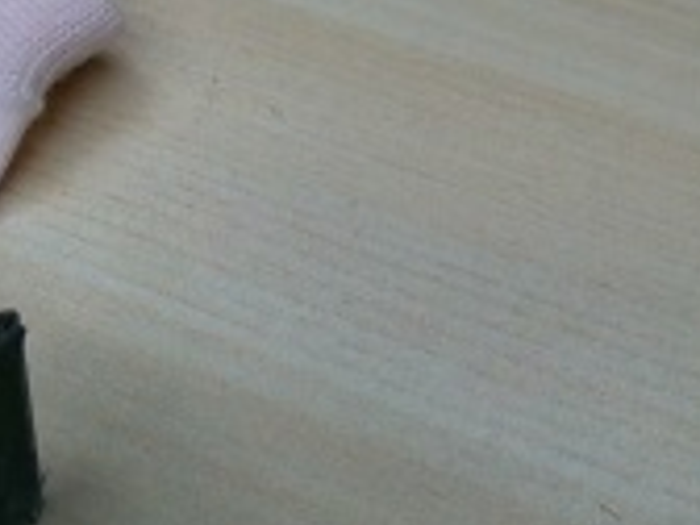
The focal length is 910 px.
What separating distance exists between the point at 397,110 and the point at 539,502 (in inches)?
2.19

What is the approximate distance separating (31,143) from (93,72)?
1.4 cm

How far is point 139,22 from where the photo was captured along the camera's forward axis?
133 mm

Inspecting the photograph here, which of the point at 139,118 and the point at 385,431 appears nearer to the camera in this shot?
the point at 385,431

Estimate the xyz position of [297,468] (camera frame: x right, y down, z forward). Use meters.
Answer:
(-0.006, 0.023, 0.099)

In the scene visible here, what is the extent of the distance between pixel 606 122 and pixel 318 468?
60mm

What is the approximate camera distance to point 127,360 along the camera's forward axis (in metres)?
0.106

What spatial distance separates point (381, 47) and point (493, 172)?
0.026 meters

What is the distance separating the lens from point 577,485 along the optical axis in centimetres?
9.7

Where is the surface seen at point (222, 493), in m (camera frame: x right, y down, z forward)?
(-0.014, 0.025, 0.098)

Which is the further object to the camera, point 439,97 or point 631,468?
point 439,97

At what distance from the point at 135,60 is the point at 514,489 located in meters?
0.078

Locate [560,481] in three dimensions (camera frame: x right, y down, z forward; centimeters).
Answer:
(2.3, 2.4, 9.8)

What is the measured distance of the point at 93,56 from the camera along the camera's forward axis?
0.131 m

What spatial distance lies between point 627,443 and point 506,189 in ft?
0.118

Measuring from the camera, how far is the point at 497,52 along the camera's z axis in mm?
128

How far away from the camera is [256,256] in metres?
0.113

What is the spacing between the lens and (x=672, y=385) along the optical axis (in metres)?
0.103

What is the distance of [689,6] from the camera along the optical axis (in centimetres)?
13.2

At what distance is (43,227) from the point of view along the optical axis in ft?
0.380
